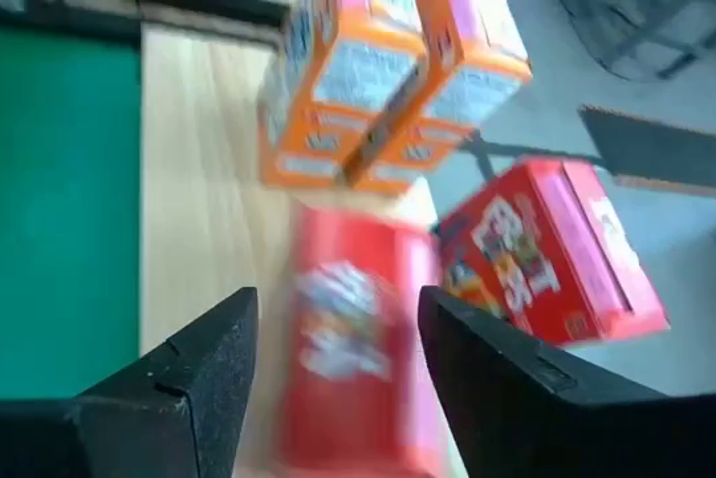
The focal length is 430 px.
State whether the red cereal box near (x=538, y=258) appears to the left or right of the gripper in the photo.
right
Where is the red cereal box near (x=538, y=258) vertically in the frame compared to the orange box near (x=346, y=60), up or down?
down
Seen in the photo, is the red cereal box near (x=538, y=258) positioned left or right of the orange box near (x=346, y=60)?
right
